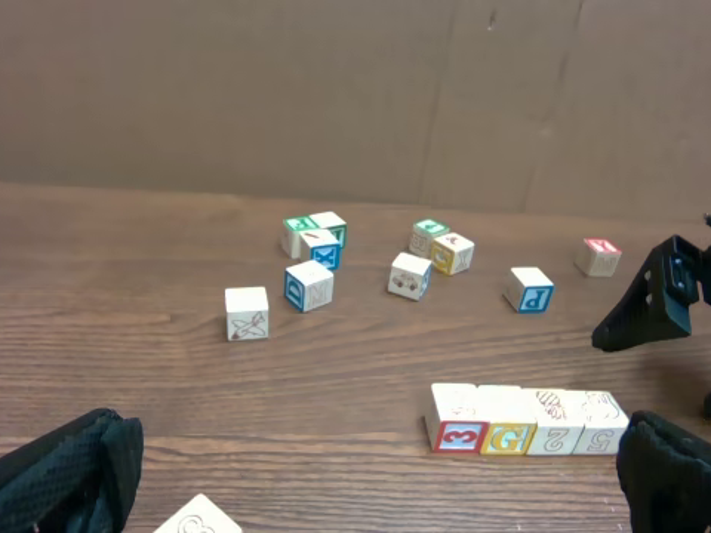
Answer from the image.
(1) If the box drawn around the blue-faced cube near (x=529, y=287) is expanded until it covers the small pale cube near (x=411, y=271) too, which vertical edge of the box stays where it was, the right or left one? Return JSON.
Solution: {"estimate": "right"}
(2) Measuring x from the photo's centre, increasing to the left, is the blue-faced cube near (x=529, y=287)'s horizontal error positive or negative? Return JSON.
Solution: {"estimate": "negative"}
